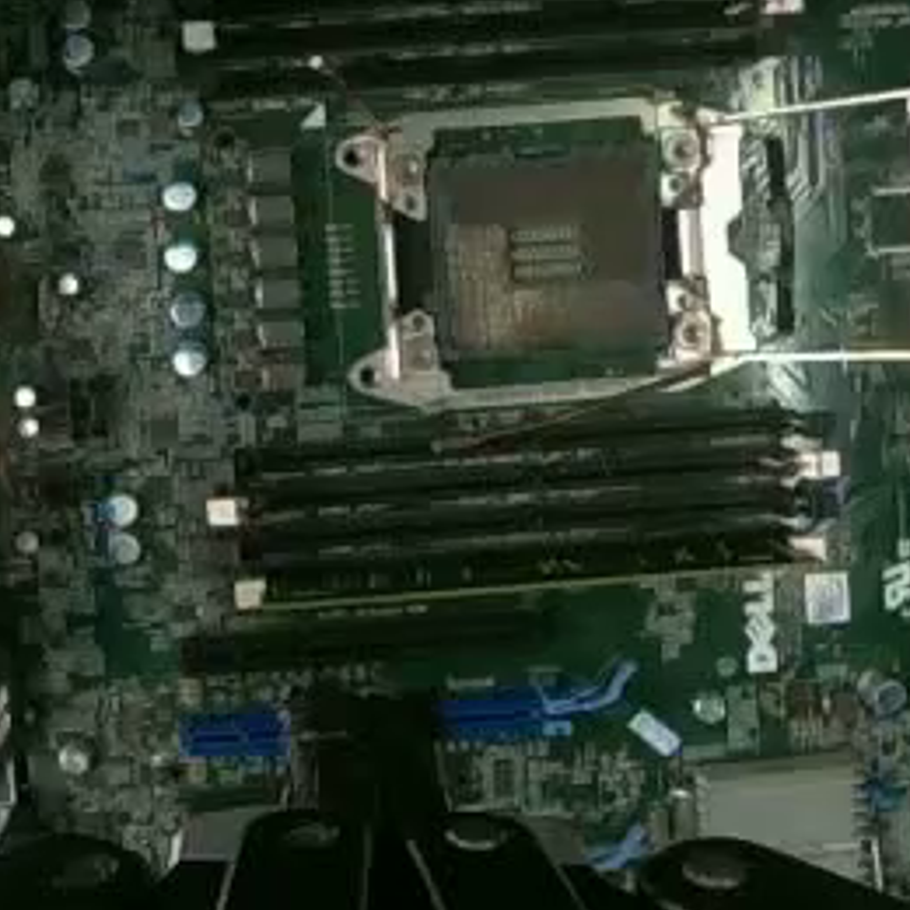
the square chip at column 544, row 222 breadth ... 58 mm
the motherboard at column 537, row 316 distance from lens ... 348 mm
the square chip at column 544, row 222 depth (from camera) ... 348 mm
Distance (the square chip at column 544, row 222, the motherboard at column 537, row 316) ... 24 mm
